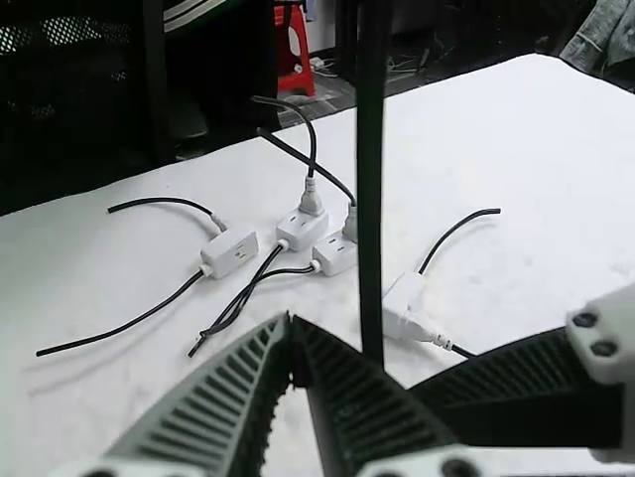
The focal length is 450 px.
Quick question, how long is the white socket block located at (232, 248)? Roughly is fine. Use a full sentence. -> At full length, the white socket block located at (232, 248) measures close to 50 millimetres.
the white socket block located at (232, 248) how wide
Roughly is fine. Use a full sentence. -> The true width of the white socket block located at (232, 248) is 28 millimetres.
